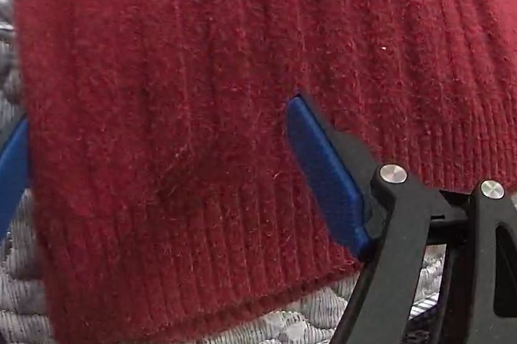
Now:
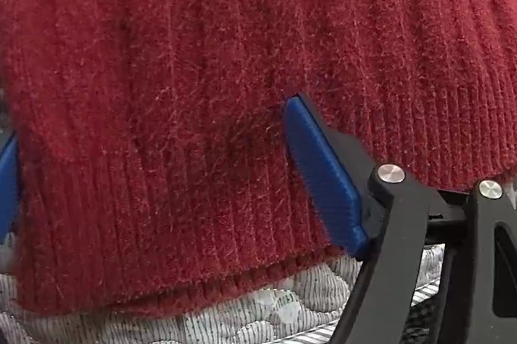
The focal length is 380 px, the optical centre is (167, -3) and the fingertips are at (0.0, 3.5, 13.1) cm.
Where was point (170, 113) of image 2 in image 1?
[189, 167]
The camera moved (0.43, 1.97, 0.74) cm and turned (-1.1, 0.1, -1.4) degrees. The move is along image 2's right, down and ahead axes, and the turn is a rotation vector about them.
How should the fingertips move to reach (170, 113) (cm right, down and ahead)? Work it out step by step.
Same point in image 1: (189, 167)
Lens distortion: too large to triangulate
Depth ~ 11.0 cm
Right of the camera = (x - centre x) * depth / focal length = (170 - 167) * 11.0 / 380 = 0.1 cm
Down from the camera = (y - centre y) * depth / focal length = (113 - (-3)) * 11.0 / 380 = 3.4 cm
From the fingertips = (right, down, depth) - fingertips = (0.1, 3.4, 11.0) - (0.0, 3.5, 13.1) = (0.1, -0.1, -2.1) cm
Between the fingers? yes
